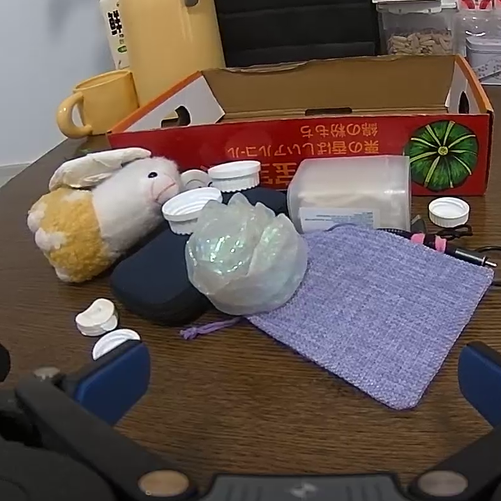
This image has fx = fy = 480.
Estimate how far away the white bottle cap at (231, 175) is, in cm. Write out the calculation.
Actual span ≈ 3.7 cm
Opposite edges: (211, 179), (259, 172)
Span in the image = √((259 − 211)² + (179 − 172)²) = 49 px
Depth = focal length × actual span ÷ span in the image = 480 × 3.7 ÷ 49 = 36.2 cm
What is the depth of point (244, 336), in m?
0.264
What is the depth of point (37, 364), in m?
0.256
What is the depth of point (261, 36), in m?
0.699
